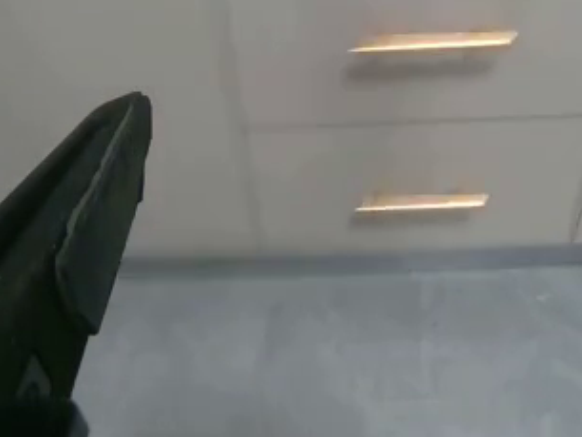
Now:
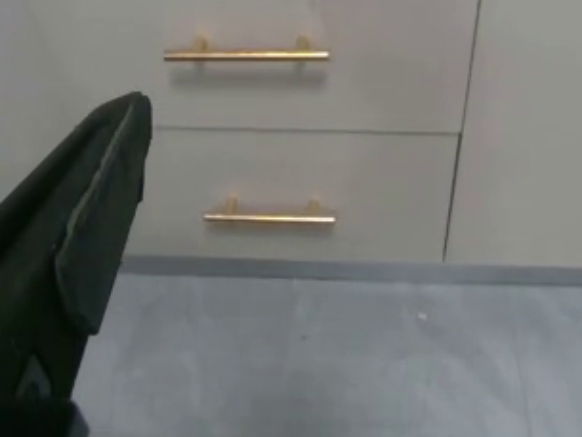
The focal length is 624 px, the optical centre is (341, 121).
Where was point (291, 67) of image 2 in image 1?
[459, 57]
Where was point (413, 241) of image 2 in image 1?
[541, 224]
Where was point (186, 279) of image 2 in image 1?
[324, 273]
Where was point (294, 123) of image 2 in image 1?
[453, 112]
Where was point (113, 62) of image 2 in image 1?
[294, 60]
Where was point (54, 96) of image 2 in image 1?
[229, 96]
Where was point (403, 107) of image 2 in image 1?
[557, 92]
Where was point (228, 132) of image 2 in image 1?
[389, 124]
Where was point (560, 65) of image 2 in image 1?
out of view
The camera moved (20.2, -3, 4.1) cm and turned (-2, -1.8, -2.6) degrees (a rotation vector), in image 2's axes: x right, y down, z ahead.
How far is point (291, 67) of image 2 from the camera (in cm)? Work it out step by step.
Same point in image 1: (459, 57)
Lens distortion: small
With the camera's turn undone = (459, 57) rotated by (2, 1.8, 2.6) degrees = (483, 40)
Parallax in x = 483 - 291 = 192 px
Pixels from centre = 483 - 341 = 142 px
Depth = (focal length × move right - pixels from centre × move ahead) / parallax = (624 × 20.2 - 142 × 4.1) / 192 = (12604.8 - 582.2) / 192 = 12022.6 / 192 = 62.6 cm
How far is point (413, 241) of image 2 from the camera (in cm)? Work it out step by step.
Same point in image 1: (541, 224)
Lens distortion: small
With the camera's turn undone = (541, 224) rotated by (2, 1.8, 2.6) degrees = (557, 212)
Parallax in x = 557 - 413 = 144 px
Pixels from centre = 557 - 341 = 216 px
Depth = (focal length × move right - pixels from centre × move ahead) / parallax = (624 × 20.2 - 216 × 4.1) / 144 = (12604.8 - 885.6) / 144 = 11719.2 / 144 = 81.4 cm
